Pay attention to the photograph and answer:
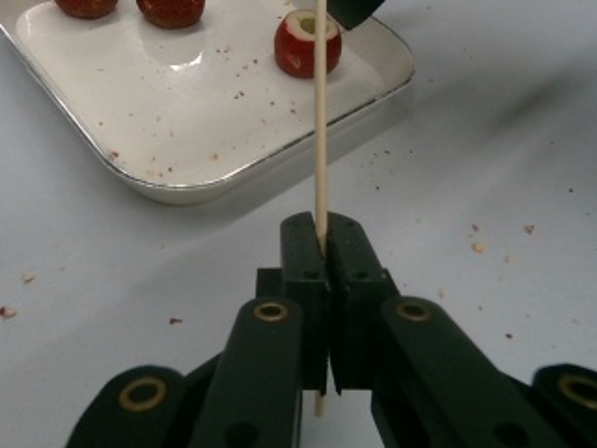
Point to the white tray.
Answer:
(187, 182)

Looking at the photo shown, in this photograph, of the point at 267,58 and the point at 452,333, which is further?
the point at 267,58

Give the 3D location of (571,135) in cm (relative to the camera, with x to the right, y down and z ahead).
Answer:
(14.0, -4.6, 21.6)

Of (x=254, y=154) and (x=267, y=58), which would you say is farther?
(x=267, y=58)

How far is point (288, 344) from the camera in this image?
6.2 centimetres

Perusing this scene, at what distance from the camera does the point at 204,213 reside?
0.142 metres

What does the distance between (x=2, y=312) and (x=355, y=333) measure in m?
0.100

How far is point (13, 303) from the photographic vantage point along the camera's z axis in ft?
0.364

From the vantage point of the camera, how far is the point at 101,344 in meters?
0.111

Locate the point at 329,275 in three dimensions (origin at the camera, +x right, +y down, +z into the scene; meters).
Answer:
(0.006, 0.011, 0.086)

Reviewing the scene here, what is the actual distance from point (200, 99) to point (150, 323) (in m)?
0.096

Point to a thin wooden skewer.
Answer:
(319, 140)

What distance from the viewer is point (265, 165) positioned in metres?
0.144

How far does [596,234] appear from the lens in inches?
7.01

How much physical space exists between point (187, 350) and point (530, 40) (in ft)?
0.919

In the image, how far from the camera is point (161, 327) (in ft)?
0.384

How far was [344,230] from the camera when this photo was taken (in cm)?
9.2

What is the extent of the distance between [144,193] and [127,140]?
0.097 feet

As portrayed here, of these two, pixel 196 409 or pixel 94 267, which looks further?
pixel 94 267
